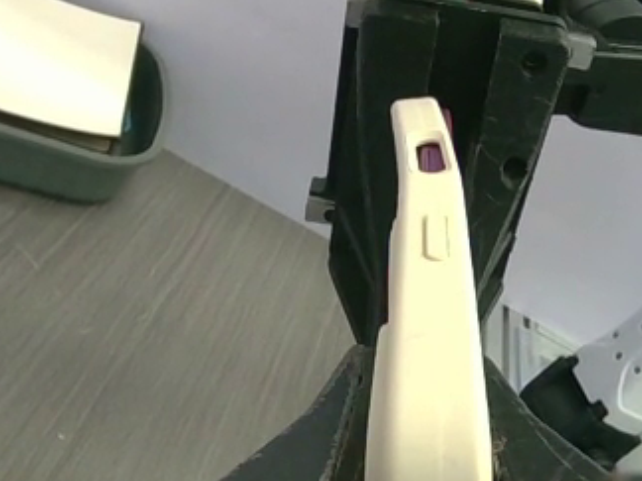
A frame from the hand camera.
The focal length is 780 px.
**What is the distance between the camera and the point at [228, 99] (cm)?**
84.9 cm, roughly.

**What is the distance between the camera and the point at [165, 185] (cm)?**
77.9 cm, roughly.

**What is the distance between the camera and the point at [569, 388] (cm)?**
55.8 cm, roughly.

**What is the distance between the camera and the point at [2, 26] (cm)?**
73.5 cm, roughly.

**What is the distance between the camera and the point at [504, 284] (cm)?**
89.5 cm, roughly.

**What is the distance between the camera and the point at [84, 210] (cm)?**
69.4 cm, roughly.

